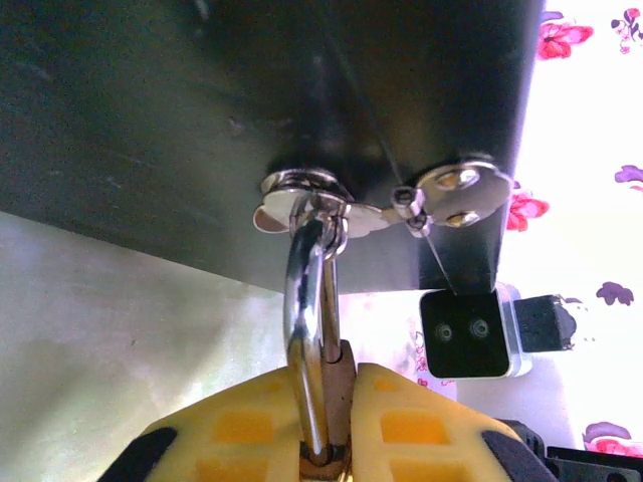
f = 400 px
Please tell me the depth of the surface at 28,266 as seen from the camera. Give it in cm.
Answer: It's about 8.0 centimetres away.
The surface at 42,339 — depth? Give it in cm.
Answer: Depth: 8.1 centimetres.
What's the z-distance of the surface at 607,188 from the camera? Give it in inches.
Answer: About 22.0 inches.
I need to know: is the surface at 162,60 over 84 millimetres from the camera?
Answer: No
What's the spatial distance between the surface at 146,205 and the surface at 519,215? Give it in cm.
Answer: About 61.8 centimetres, straight-line.
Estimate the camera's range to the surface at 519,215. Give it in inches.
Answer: It's about 23.4 inches away.
